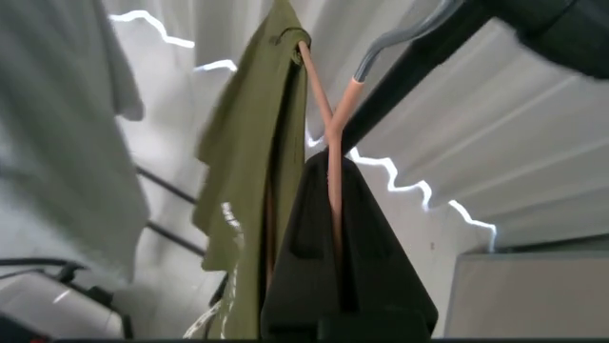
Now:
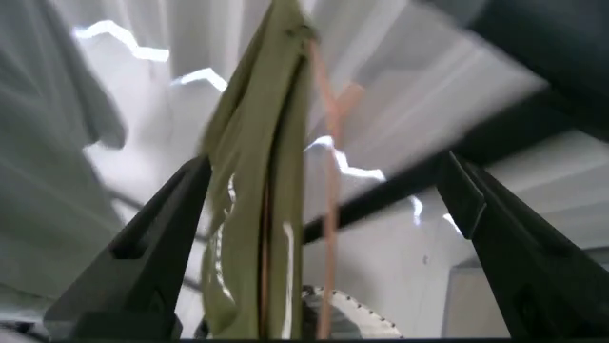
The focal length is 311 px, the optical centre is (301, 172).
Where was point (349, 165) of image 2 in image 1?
[360, 155]
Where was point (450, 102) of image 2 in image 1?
[457, 87]
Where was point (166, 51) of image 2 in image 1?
[192, 43]
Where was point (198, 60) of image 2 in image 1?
[220, 50]
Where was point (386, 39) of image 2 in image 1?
[398, 25]
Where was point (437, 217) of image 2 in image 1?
[445, 203]
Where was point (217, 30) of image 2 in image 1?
[239, 20]
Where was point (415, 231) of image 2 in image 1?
[424, 217]
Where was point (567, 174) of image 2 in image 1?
[570, 158]
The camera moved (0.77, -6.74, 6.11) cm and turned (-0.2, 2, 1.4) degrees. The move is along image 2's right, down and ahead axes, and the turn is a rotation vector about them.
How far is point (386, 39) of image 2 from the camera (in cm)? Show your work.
In image 1: (398, 25)
Lens distortion: small
With the camera's turn undone = (398, 25) rotated by (0.2, -2, -1.4) degrees = (383, 23)
Shift in y = 23 - 39 = -16 px
Pixels from centre = 23 - 172 = -149 px
Depth = (focal length * move down - pixels from centre * move ahead) / shift = (311 * (-6.74) - (-149) * 6.11) / (-16) = (-2096.14 - (-910.39)) / (-16) = -1185.75 / (-16) = 74.1 cm
